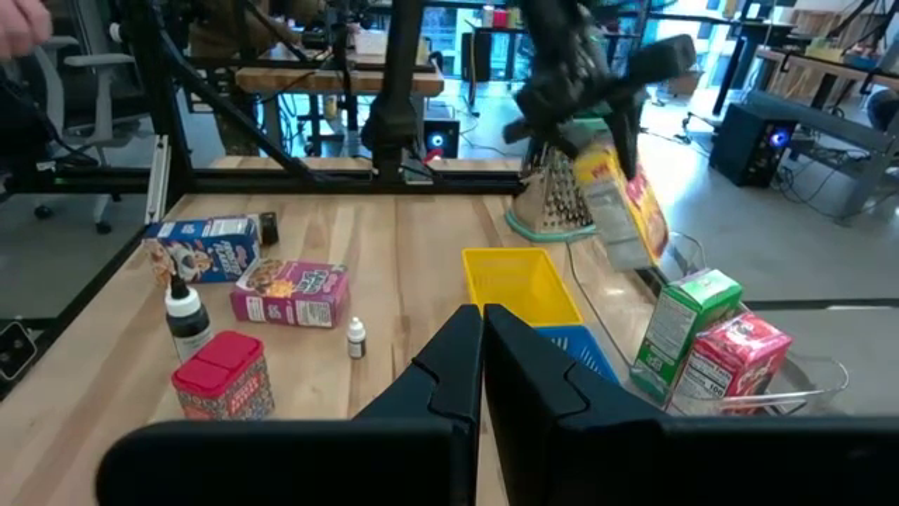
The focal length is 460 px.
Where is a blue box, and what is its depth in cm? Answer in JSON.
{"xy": [211, 245], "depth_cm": 55.8}
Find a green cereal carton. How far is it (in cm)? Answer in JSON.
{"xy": [697, 302], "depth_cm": 40.2}
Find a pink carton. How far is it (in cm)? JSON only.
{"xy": [291, 293], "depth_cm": 51.6}
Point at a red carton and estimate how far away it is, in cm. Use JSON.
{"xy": [219, 381], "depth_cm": 35.5}
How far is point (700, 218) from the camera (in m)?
2.74
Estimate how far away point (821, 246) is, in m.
2.52
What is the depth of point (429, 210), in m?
0.81
